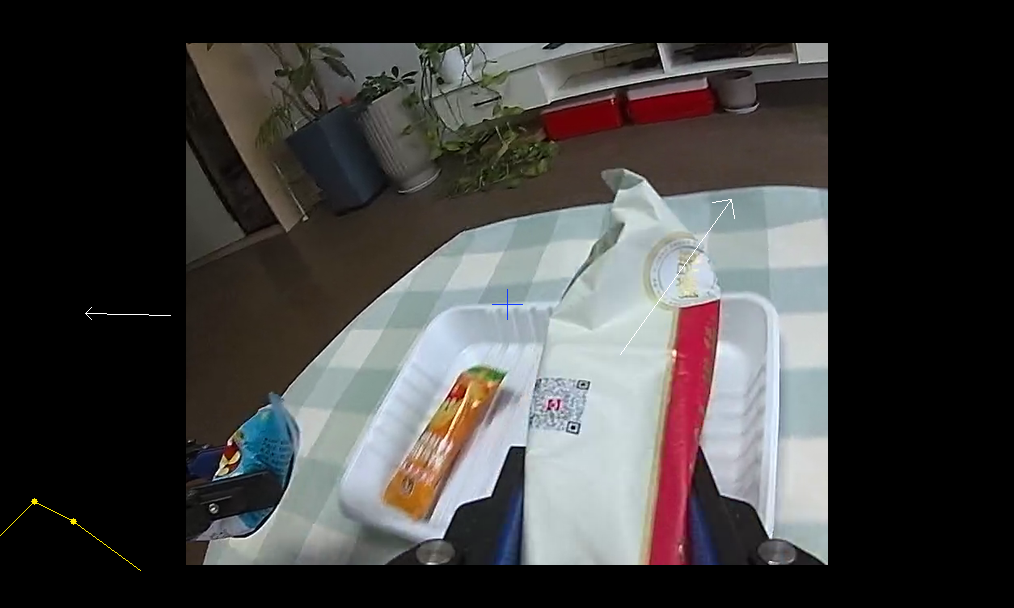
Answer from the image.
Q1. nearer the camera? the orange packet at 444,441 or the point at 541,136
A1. The orange packet at 444,441.

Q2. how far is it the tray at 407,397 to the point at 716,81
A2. 1.86 m.

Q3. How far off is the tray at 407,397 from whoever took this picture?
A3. 0.38 m.

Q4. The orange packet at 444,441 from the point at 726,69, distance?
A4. 1.78 m.

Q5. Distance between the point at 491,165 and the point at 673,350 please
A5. 2.00 m.

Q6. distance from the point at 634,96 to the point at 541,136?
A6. 0.45 m.

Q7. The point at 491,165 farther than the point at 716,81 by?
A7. 0.32 m.

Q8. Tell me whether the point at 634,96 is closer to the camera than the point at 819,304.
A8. No.

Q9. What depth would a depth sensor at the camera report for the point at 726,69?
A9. 1.56 m.

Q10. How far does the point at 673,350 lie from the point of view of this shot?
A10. 0.11 m.

